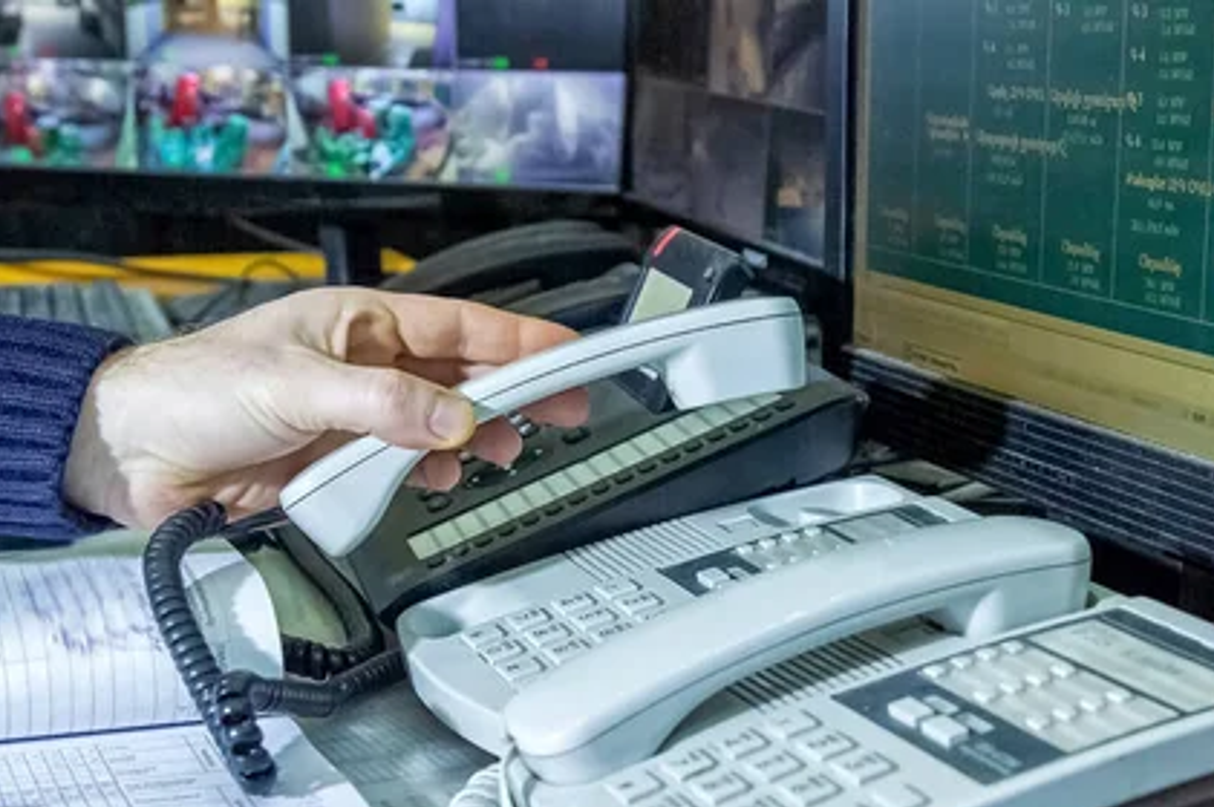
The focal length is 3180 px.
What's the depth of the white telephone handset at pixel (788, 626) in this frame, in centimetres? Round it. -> 106 cm
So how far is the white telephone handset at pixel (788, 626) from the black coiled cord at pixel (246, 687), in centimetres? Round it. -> 22 cm
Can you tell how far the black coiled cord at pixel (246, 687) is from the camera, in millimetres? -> 1155 mm
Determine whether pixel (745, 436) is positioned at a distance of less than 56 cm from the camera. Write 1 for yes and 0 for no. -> 0
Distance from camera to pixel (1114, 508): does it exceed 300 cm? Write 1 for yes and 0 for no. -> 0
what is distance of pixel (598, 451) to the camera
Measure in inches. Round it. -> 51 in
